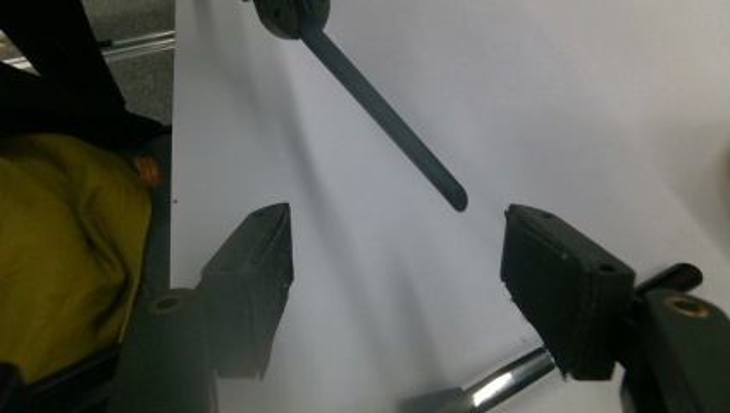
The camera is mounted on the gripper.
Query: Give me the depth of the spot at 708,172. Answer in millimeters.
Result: 195 millimeters
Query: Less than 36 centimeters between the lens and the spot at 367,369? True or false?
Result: True
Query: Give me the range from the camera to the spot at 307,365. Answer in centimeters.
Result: 15.6 centimeters
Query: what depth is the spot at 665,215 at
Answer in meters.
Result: 0.184 meters
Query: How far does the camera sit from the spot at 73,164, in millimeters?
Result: 293 millimeters
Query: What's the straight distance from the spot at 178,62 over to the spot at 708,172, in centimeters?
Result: 31.3 centimeters
